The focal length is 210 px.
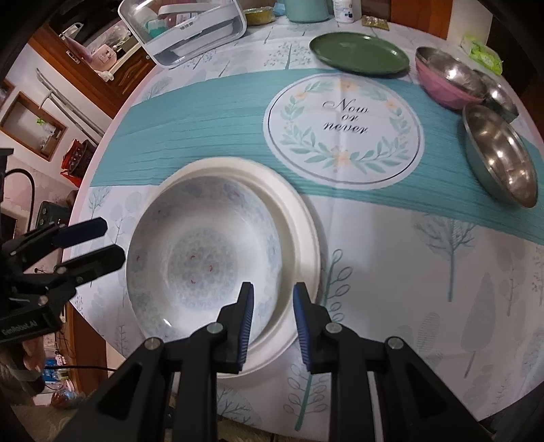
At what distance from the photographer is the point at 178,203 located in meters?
0.196

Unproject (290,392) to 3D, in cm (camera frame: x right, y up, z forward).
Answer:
(1.7, -14.9, 15.3)

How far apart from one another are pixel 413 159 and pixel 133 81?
5.235 feet

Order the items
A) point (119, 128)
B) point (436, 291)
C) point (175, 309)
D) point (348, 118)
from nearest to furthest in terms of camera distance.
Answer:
point (436, 291) → point (175, 309) → point (348, 118) → point (119, 128)

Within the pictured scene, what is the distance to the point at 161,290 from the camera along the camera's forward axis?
195 millimetres

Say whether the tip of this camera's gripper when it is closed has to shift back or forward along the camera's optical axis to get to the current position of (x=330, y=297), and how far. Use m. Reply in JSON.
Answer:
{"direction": "forward", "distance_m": 0.040}

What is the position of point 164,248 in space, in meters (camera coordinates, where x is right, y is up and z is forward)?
(-0.118, -0.016, 0.203)

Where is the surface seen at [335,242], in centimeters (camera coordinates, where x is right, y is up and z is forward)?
(5.5, -0.7, 18.0)

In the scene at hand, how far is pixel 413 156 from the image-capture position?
18.0 centimetres

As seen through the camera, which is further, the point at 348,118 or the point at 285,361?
the point at 348,118

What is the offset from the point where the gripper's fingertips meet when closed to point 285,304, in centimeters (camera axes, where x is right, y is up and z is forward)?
(0.9, -2.0, 3.3)

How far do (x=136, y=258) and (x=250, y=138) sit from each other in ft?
0.625

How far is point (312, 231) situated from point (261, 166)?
0.270 feet

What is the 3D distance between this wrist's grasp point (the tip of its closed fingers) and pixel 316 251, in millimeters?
54

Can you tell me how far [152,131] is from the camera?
292mm

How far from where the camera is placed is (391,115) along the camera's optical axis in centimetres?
19.8

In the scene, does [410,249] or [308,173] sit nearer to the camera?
[410,249]

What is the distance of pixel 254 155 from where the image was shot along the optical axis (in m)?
0.222

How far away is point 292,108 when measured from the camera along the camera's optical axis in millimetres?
229

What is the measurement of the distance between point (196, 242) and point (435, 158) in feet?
0.928

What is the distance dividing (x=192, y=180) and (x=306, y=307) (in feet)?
0.519

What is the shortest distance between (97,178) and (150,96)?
0.223 meters

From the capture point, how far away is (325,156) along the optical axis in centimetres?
20.3

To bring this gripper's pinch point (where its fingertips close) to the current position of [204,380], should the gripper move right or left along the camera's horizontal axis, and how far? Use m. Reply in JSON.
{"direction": "left", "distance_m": 0.023}

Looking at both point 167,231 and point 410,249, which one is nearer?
point 410,249

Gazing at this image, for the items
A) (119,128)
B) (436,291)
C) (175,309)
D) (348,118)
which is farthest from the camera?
(119,128)

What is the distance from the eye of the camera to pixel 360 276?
0.548ft
